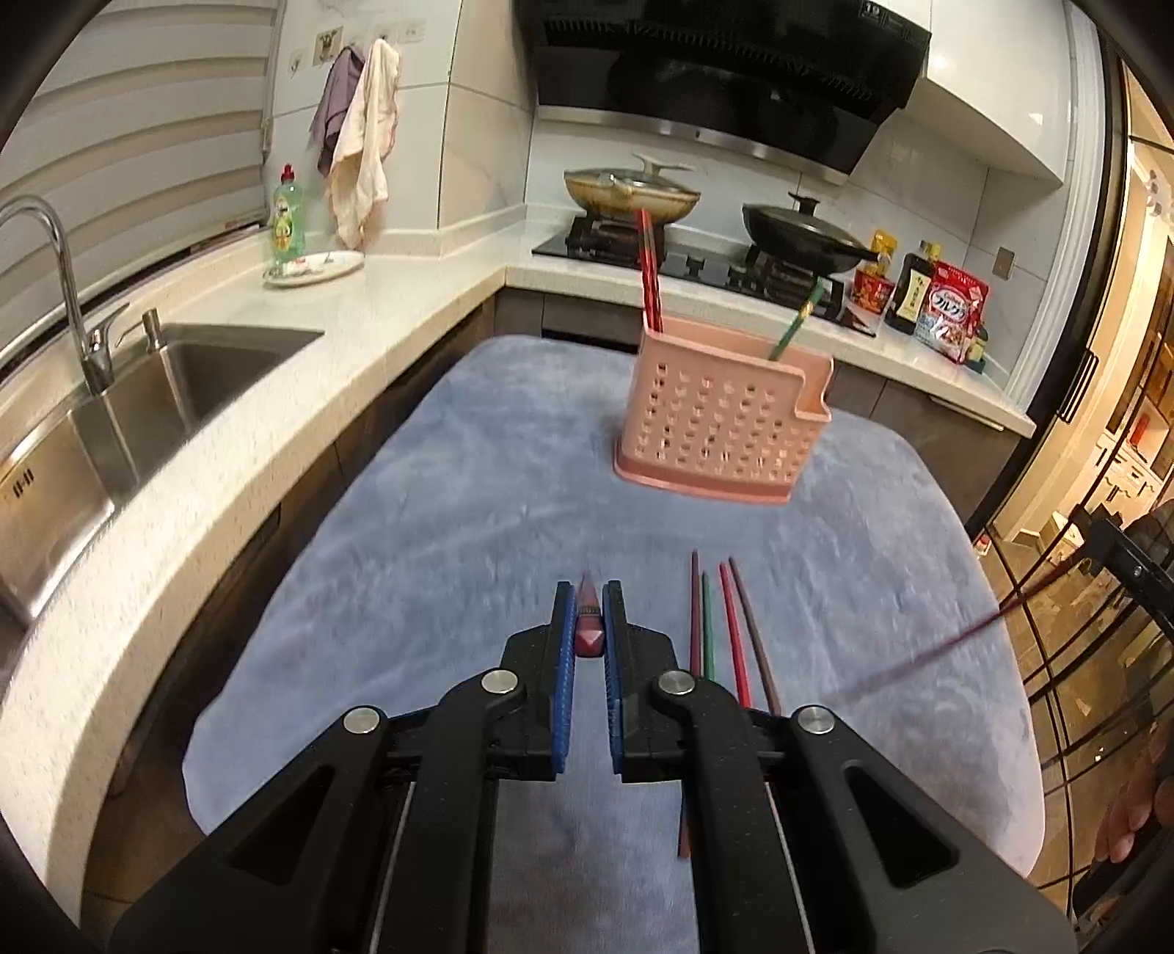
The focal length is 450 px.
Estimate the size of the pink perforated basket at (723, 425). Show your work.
Real size ≈ 15.9 cm
Edge pixels: (707, 497), (747, 333)
Size in pixels = √((747 − 707)² + (497 − 333)²) = 169 px
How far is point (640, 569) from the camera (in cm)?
34.4
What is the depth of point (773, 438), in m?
0.383
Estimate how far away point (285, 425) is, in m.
0.323
